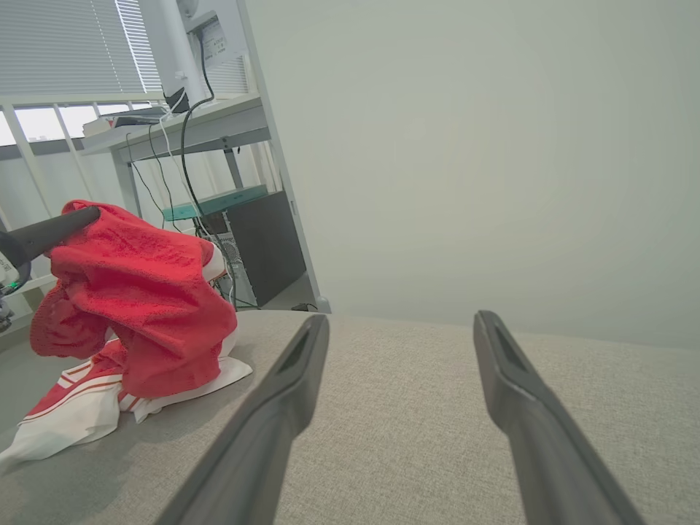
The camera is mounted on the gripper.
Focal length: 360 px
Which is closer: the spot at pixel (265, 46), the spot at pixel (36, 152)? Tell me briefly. Going with the spot at pixel (265, 46).
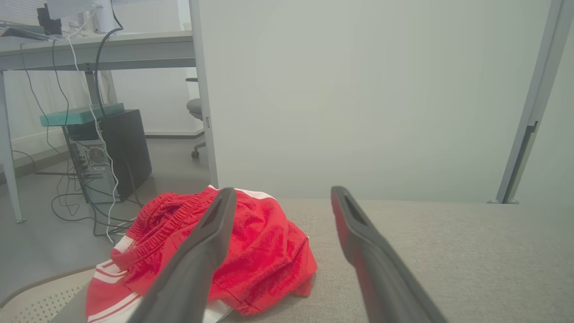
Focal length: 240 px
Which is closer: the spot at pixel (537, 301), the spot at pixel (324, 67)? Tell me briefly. Going with the spot at pixel (537, 301).
